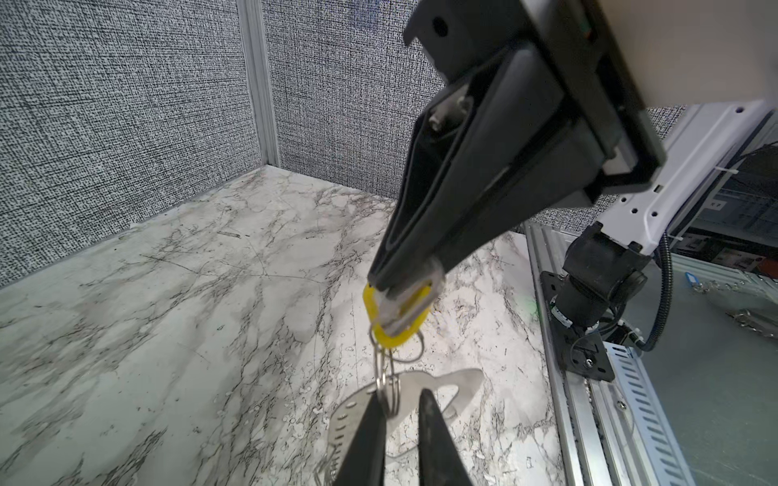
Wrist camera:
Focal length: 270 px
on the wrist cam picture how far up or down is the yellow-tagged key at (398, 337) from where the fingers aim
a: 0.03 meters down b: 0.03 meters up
b

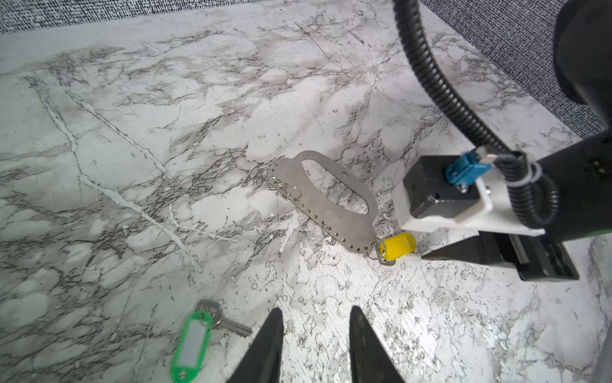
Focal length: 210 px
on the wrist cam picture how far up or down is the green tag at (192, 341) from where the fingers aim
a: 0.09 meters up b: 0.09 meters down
b

